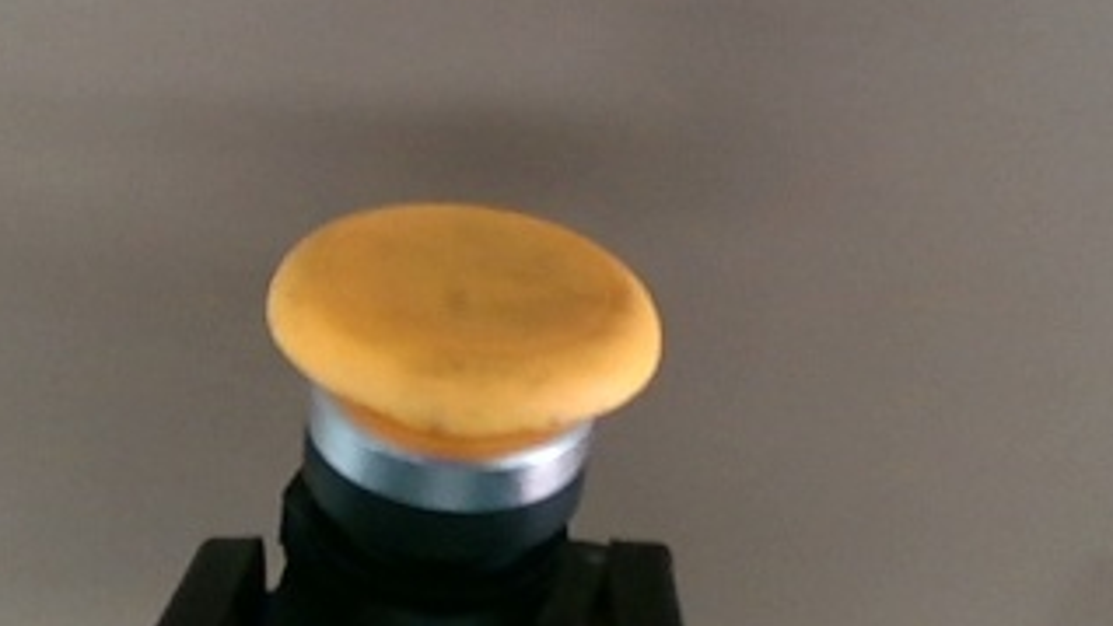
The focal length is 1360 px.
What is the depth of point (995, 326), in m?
0.373
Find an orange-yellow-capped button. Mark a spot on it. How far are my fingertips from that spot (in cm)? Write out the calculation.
Where the fingertips would meet: at (441, 624), depth ≈ 16.4 cm
Orange-yellow-capped button: at (470, 326), depth ≈ 13.1 cm
Forward = object depth - fingertip depth = 13.1 - 16.4 = -3.3 cm
Right of the fingertips ≈ 0.5 cm
Down from the fingertips ≈ -4.1 cm
Total distance = sqrt(forward^2 + right^2 + down^2) = sqrt((-3.3)^2 + 0.5^2 + (-4.1)^2) = 5.3 cm
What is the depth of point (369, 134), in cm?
35.6
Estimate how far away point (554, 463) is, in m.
0.133
